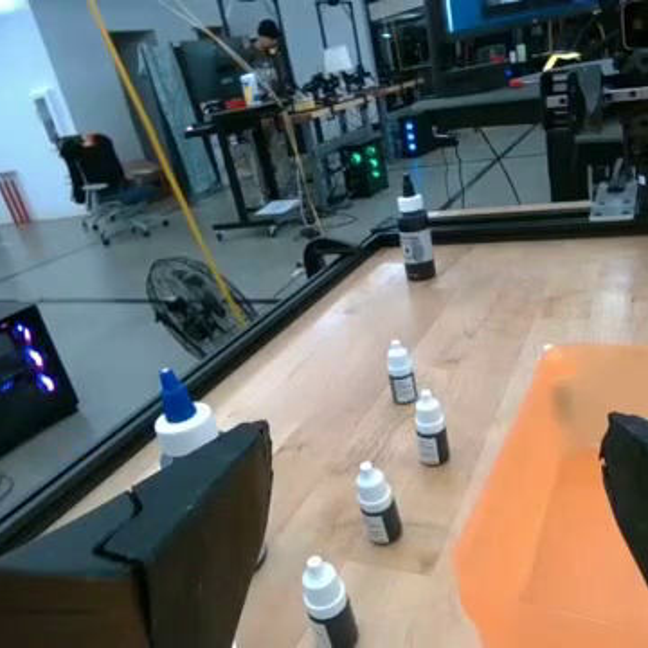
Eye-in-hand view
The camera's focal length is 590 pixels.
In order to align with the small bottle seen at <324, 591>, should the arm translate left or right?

Left

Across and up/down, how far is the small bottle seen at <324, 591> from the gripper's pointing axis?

3.4 cm to the left and 13.3 cm down

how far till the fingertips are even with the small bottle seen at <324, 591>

9.8 cm

